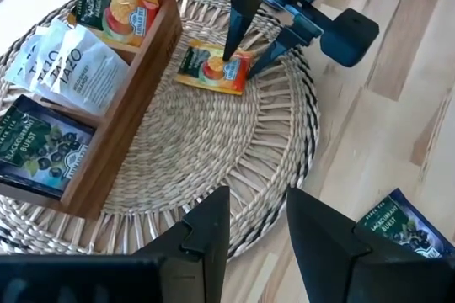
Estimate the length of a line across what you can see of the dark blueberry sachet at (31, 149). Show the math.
True size ≈ 6.7 cm
Opposite edges: (15, 184), (51, 110)
Apparent size = √((51 - 15)² + (184 - 110)²) = 82 px
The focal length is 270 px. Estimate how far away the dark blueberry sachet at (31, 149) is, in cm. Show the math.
Distance from the camera = focal length × true size / apparent size = 270 × 6.7 / 82 = 22.1 cm
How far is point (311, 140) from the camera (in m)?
0.278
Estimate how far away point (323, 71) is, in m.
0.318
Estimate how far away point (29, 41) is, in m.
0.232
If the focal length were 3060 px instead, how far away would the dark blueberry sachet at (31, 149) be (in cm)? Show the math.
Distance from the camera = focal length × true size / apparent size = 3060 × 6.7 / 82 = 250.0 cm
